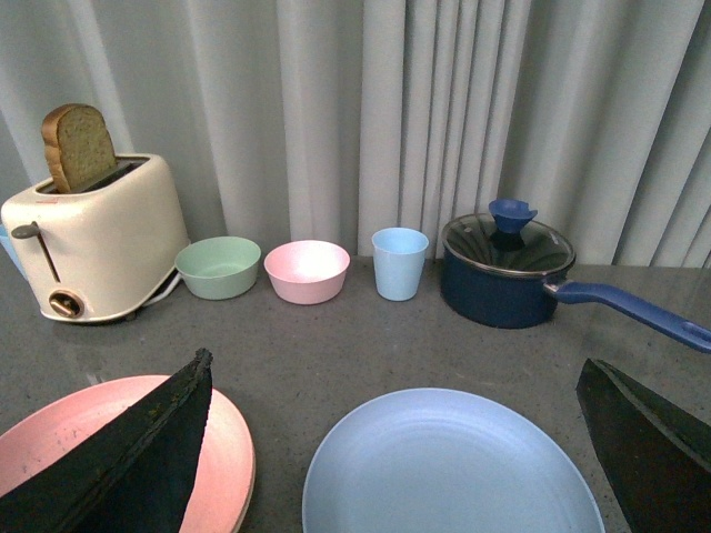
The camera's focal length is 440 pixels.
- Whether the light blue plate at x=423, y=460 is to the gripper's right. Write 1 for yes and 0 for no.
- 1
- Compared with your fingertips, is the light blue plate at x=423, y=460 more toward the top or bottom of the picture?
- bottom
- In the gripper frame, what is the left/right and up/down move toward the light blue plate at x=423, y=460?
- right 0.051 m, down 0.266 m
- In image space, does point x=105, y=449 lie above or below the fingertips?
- below
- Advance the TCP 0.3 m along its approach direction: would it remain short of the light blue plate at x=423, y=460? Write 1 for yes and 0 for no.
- 0
